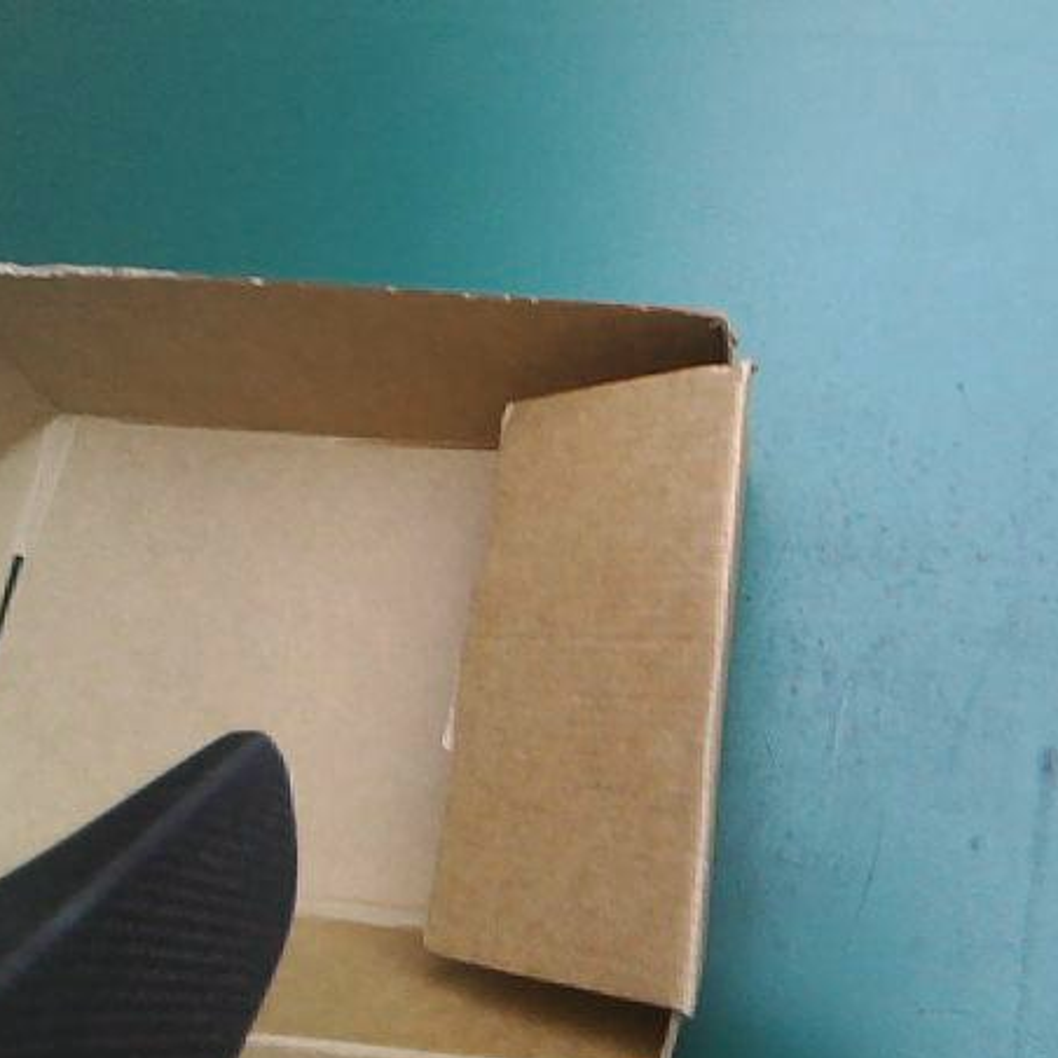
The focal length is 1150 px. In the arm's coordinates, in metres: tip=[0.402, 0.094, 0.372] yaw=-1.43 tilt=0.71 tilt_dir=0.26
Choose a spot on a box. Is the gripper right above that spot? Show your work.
Box: pixel (413, 537)
Spot straight below the gripper: (768, 890)
Gap right in the image ≈ -0.135 m
Gap up in the image ≈ 0.125 m
Image right, in the arm's axes = (cos(yaw), sin(yaw)) = (cos(-1.43), sin(-1.43)) = (0.140, -0.990)
Image up, in the arm's axes = (-sin(yaw), cos(yaw)) = (0.990, 0.140)
Move = gap right * image right + gap up * image up = -0.135 * (0.140, -0.990) + 0.125 * (0.990, 0.140) = (0.105, 0.151) m
New position = tip + move = (0.402, 0.094) + (0.105, 0.151) = (0.507, 0.245) m
Length of the move = sqrt(0.105^2 + 0.151^2) = 0.184 m
Lined up (within 0.02 m)? 0.184 >= 0.02, so no
